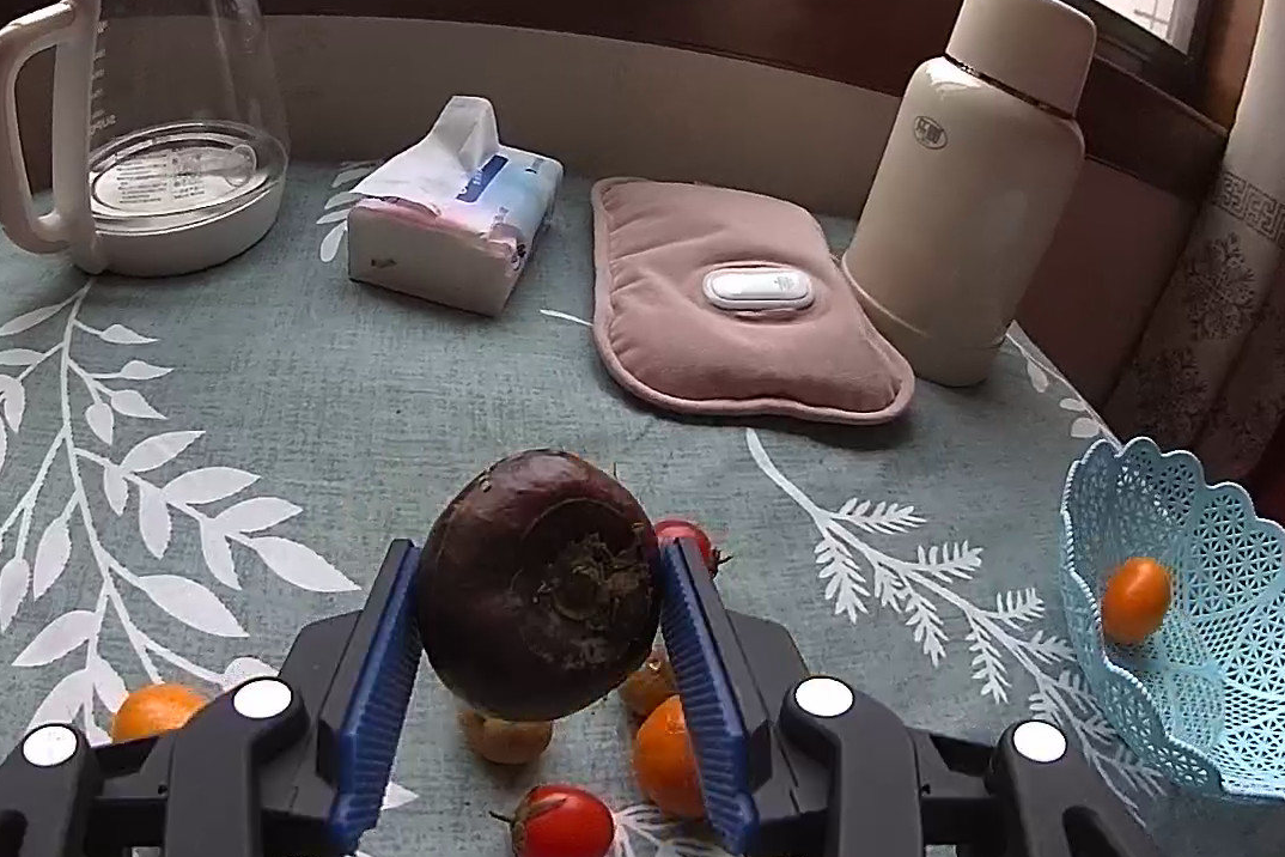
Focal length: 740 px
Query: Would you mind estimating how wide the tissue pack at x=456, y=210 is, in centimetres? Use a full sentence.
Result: A gripper closing on the tissue pack at x=456, y=210 needs an opening of about 10.0 cm.
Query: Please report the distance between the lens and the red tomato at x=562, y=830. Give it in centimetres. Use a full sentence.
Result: The red tomato at x=562, y=830 appears at a camera distance of 16.7 cm.
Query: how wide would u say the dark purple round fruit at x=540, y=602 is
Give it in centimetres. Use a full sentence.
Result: The dark purple round fruit at x=540, y=602 is approximately 4.1 cm in width.
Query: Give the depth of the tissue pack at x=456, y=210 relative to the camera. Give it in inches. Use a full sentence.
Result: From the viewpoint of this photo, the tissue pack at x=456, y=210 is 14.9 in away.
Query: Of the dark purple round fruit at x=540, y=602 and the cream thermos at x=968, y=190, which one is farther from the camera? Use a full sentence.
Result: From the camera's viewpoint, the farther of the cream thermos at x=968, y=190 and the dark purple round fruit at x=540, y=602 is the cream thermos.
